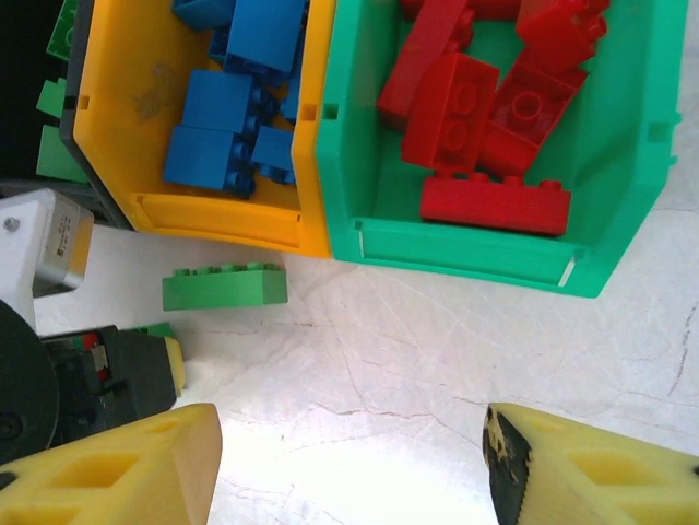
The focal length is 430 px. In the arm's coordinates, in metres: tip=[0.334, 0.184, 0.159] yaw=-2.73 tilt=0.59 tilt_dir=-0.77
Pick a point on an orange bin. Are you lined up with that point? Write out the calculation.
Orange bin: at (220, 213)
Going straight down, the gripper lands at: (417, 348)
Error right in the image ~ -0.094 m
Error up in the image ~ 0.072 m
Image right, in the arm's axes = (cos(yaw), sin(yaw)) = (cos(-2.73), sin(-2.73)) = (-0.916, -0.400)
Image up, in the arm's axes = (-sin(yaw), cos(yaw)) = (0.400, -0.916)
Move = error right * image right + error up * image up = -0.094 * (-0.916, -0.400) + 0.072 * (0.400, -0.916) = (0.115, -0.028) m
Target = tip + move = (0.334, 0.184) + (0.115, -0.028) = (0.449, 0.156) m
Length of the move = sqrt(0.115**2 + (-0.028)**2) = 0.118 m
Lined up (within 0.02 m)? 0.118 >= 0.02, so no
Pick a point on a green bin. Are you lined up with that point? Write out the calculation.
Green bin: at (481, 257)
Going straight down, the gripper lands at: (417, 348)
Error right in the image ~ 0.033 m
Error up in the image ~ 0.045 m
Image right, in the arm's axes = (cos(yaw), sin(yaw)) = (cos(-2.73), sin(-2.73)) = (-0.916, -0.400)
Image up, in the arm's axes = (-sin(yaw), cos(yaw)) = (0.400, -0.916)
Move = error right * image right + error up * image up = 0.033 * (-0.916, -0.400) + 0.045 * (0.400, -0.916) = (-0.012, -0.054) m
Target = tip + move = (0.334, 0.184) + (-0.012, -0.054) = (0.322, 0.130) m
Length of the move = sqrt((-0.012)**2 + (-0.054)**2) = 0.055 m
Lined up (within 0.02 m)? 0.055 >= 0.02, so no
